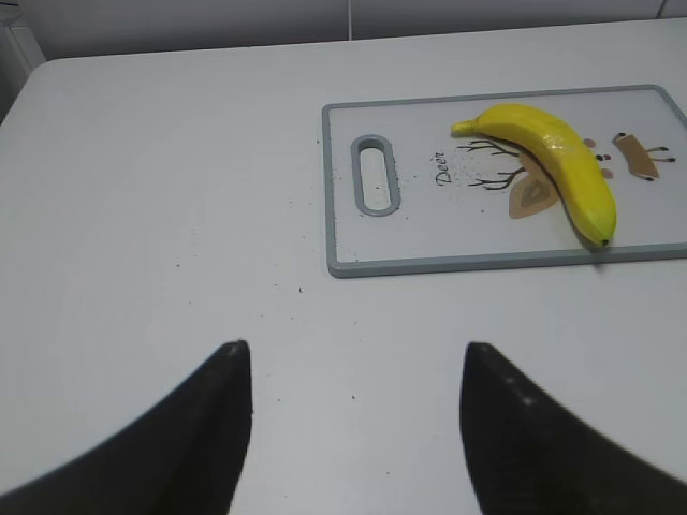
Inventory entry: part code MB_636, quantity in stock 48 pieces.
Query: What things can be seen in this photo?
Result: A cutting board, a yellow banana, a white table and two dark gripper fingers.
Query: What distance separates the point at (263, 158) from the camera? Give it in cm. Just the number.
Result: 51.5
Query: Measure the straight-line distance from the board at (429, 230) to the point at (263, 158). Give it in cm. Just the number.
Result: 18.3
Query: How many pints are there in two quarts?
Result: There are four pints in two quarts.
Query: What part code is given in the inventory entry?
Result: The part code is MB_636.
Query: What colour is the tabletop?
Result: The tabletop is white.
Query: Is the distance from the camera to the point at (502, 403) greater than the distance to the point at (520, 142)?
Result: no
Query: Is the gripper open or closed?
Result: Open.
